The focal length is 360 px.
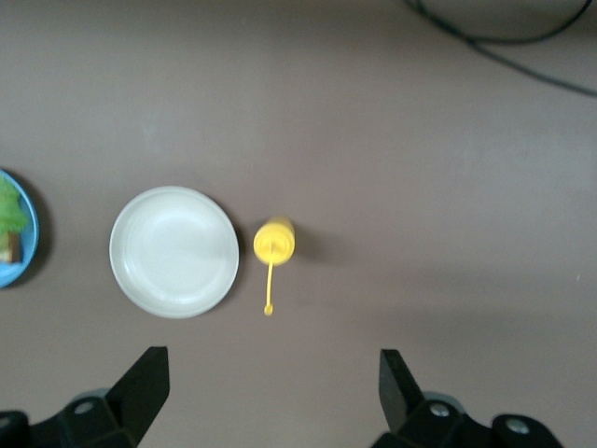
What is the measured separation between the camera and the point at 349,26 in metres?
0.526

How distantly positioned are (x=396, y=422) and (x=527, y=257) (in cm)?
53.9

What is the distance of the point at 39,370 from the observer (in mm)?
596

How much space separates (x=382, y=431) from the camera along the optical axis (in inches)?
23.22

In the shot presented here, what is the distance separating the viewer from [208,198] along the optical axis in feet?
1.833

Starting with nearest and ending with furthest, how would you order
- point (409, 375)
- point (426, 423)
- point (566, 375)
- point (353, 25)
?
point (426, 423) → point (409, 375) → point (353, 25) → point (566, 375)

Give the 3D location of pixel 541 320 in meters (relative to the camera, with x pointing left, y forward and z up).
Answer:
(-0.379, 0.563, -0.150)

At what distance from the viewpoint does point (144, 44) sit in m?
0.538

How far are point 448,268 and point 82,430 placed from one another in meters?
0.545

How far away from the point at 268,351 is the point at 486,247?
14.94 inches

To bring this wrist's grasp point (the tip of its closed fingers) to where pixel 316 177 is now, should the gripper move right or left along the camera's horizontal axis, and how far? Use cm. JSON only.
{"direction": "right", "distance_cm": 3.5}

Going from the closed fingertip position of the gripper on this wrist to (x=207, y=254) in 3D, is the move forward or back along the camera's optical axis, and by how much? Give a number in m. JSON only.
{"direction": "forward", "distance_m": 0.398}

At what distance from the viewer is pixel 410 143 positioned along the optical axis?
0.541 meters

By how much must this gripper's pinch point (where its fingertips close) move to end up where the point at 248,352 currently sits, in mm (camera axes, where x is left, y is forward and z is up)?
(74, 419, -145)

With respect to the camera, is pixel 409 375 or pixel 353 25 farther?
pixel 353 25

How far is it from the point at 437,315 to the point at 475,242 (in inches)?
5.01

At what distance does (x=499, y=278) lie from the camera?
1.830ft

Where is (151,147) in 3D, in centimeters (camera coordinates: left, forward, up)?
(23.0, 55.3, 11.9)

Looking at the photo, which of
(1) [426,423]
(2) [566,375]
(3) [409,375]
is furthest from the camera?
(2) [566,375]

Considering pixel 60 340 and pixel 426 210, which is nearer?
pixel 426 210

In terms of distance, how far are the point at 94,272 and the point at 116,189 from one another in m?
0.139

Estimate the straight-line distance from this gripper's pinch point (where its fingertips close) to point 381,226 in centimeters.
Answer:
41.7

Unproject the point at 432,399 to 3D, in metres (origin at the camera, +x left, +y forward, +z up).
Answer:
(-0.040, 0.109, -0.053)

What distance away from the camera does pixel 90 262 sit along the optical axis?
57.5 centimetres

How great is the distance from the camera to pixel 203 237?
0.559 metres

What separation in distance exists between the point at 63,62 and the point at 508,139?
0.683 metres
